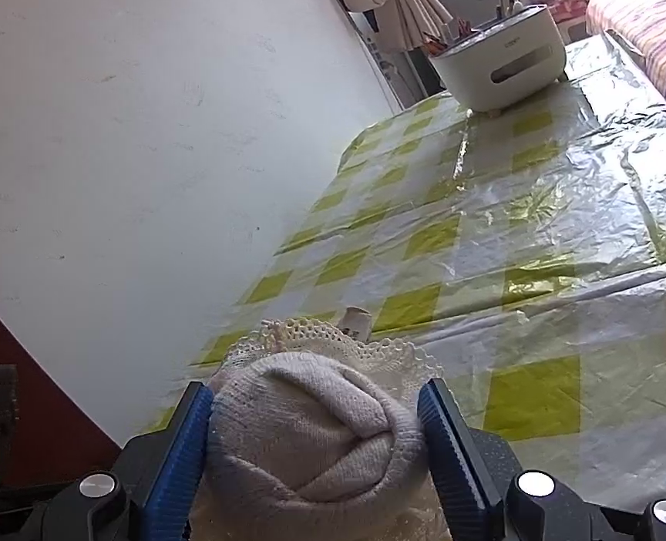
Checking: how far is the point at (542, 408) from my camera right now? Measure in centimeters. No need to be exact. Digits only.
23

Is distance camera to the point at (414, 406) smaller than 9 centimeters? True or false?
false

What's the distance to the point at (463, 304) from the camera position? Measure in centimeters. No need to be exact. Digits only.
35

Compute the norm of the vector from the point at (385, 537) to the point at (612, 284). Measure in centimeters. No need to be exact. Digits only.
25

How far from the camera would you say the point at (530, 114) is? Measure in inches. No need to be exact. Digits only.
23

